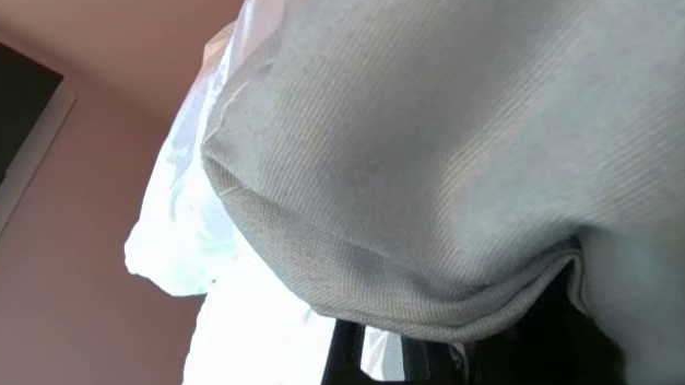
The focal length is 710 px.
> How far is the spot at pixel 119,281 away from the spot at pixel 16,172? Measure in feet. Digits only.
1.8
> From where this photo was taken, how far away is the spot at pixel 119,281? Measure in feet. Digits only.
8.7
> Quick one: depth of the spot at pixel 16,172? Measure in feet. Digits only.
8.7
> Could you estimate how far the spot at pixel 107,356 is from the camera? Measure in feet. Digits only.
8.1
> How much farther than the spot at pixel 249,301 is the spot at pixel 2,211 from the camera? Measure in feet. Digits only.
3.5
